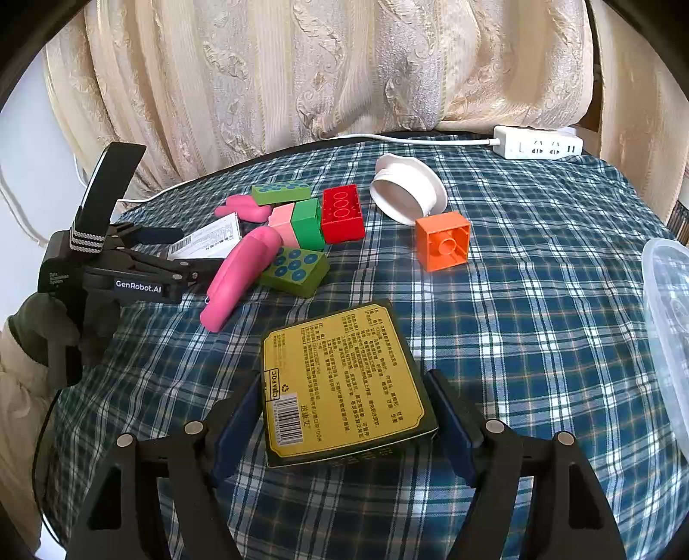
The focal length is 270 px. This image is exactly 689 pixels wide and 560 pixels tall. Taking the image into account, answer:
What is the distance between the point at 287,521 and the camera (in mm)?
89

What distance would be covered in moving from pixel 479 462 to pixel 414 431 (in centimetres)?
2.7

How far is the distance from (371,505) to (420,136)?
17.94 inches

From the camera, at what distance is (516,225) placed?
18.5cm

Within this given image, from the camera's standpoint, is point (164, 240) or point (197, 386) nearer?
point (197, 386)

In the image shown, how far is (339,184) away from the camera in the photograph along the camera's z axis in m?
0.28

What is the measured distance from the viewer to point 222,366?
15.2 centimetres

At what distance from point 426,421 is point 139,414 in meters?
0.19

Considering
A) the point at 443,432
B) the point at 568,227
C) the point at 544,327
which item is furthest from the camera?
the point at 568,227

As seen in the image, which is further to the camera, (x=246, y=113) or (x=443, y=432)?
(x=246, y=113)

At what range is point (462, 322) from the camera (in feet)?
0.46

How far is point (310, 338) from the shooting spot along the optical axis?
0.11 m

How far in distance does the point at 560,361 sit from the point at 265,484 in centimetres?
16.7

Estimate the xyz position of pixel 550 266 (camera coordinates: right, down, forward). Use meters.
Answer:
(0.147, -0.026, 0.149)

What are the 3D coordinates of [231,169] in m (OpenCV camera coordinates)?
(-0.236, -0.274, 0.457)

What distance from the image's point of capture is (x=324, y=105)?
357mm

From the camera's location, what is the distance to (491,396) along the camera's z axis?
0.11 metres
